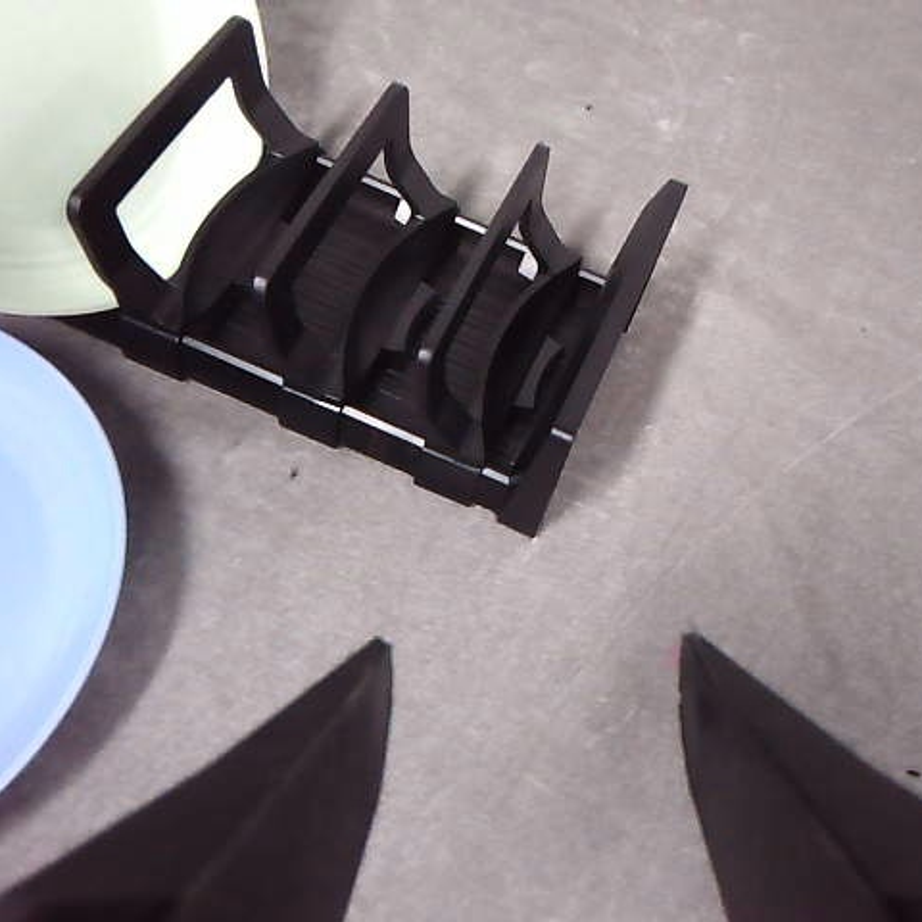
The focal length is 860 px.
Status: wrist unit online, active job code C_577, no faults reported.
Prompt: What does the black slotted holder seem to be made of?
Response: It seems to be made of plastic.

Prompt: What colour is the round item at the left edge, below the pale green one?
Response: Light blue

Prompt: How far to the left or right of where the gripper is pointing is the rack at 394,329? No need to be exact. Use a full sentence.
Response: The off-center distance of the rack at 394,329 from the gripper centerline is 56 mm to the left.

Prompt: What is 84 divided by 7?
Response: 84 divided by 7 is 12.

Prompt: How far must the jaws travel forward to reach the level of the rack at 394,329? No need to be exact. Use a full sentence.
Response: The axial distance from the jaws to the rack at 394,329 is 237 mm.

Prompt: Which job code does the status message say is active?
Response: The active job code is C_577.

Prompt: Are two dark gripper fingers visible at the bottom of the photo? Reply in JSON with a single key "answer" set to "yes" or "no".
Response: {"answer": "yes"}

